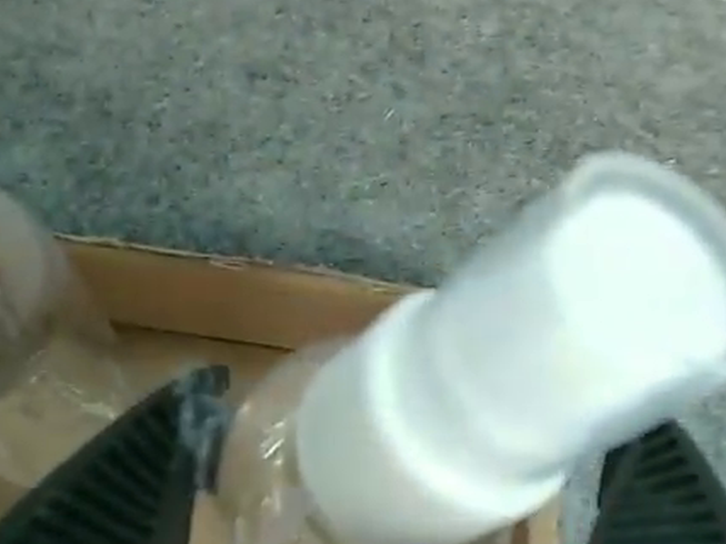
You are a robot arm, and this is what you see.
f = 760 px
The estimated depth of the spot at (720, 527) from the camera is 92 millimetres.
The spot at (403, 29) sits 240 millimetres from the camera.
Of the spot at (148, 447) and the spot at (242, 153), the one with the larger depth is the spot at (242, 153).
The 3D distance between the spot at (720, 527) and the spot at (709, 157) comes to 165 millimetres.
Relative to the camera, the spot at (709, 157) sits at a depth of 232 millimetres.
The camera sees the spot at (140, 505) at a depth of 95 millimetres.
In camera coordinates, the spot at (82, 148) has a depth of 216 millimetres.
